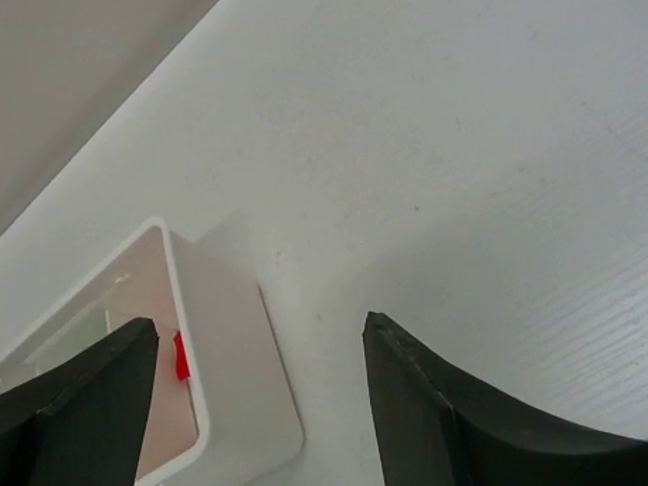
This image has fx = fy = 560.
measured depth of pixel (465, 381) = 9.8cm
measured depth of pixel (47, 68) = 54.1cm
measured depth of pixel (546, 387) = 25.9cm
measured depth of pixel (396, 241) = 33.0cm
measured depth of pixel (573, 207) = 27.9cm
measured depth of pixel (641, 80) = 28.0cm
